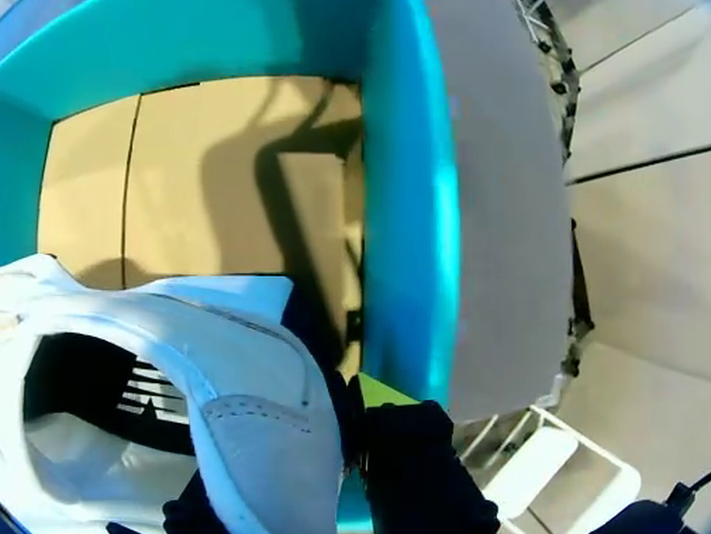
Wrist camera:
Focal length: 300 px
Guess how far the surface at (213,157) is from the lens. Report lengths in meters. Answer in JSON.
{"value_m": 0.214}
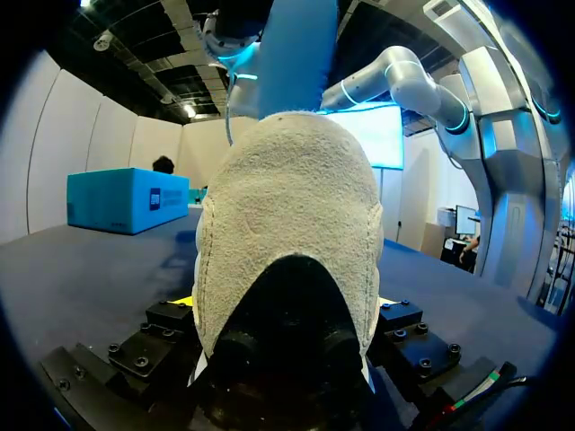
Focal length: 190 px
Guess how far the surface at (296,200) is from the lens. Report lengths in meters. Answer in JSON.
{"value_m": 0.068}
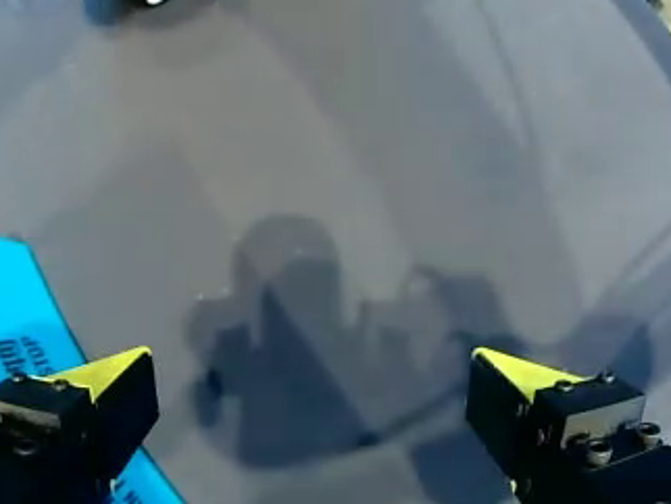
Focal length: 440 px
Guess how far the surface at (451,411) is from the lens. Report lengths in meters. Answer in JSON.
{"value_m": 0.294}
